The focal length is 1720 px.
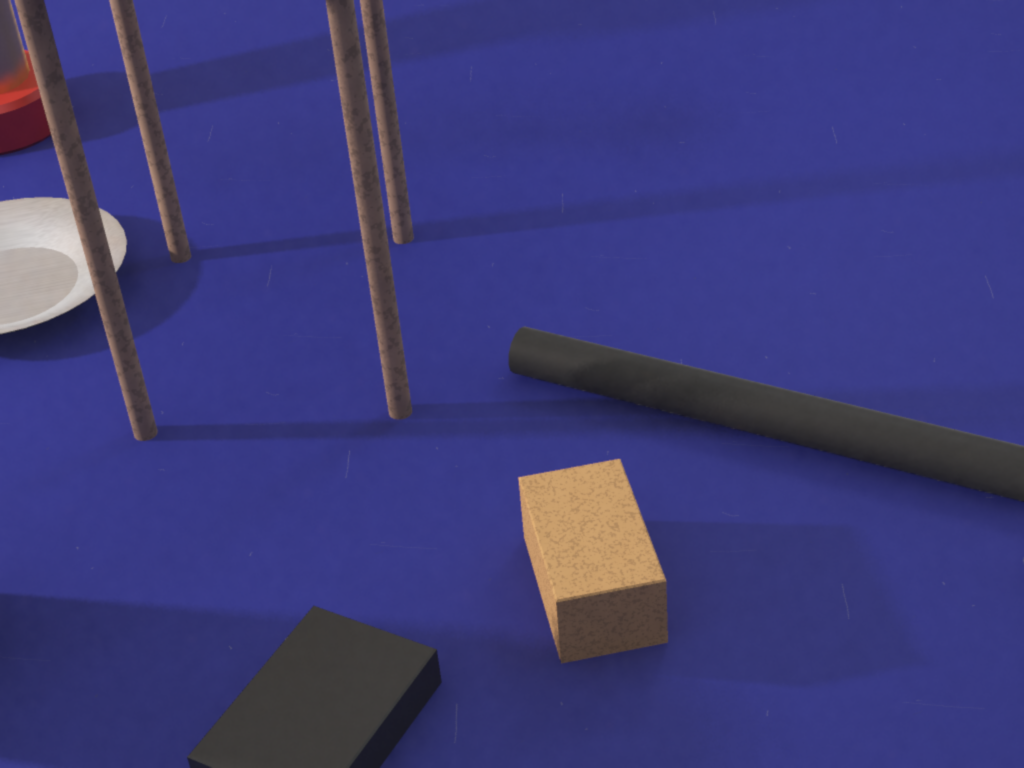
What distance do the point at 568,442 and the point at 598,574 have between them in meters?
0.14

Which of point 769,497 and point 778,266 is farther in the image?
point 778,266

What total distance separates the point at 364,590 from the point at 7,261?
1.201 feet

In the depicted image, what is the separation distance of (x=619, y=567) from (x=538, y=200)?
0.36 meters

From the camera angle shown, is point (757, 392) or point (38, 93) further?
point (38, 93)

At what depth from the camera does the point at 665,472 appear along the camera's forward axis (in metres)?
0.83

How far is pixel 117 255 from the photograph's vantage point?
38.56 inches

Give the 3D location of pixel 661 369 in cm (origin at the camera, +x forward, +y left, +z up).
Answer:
(84.8, -7.4, 0.7)

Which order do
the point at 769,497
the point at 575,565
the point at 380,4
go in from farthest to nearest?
the point at 380,4 → the point at 769,497 → the point at 575,565

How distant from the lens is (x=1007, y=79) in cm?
109.8

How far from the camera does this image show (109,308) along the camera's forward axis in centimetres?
82.3

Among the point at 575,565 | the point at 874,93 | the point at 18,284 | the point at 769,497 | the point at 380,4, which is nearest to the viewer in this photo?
the point at 575,565

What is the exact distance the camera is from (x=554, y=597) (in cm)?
71.3

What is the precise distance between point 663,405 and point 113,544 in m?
0.27

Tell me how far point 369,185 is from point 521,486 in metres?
0.15

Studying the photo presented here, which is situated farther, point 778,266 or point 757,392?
point 778,266

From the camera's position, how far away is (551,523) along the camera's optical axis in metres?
0.75

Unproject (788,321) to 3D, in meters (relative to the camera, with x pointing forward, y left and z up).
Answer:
(0.913, -0.147, 0.033)

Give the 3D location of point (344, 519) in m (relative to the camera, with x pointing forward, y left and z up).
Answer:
(0.817, 0.080, -0.064)

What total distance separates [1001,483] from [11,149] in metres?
0.67

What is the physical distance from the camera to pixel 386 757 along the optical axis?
0.70 meters

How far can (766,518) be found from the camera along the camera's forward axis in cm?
79.5

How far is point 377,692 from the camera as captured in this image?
0.70 m
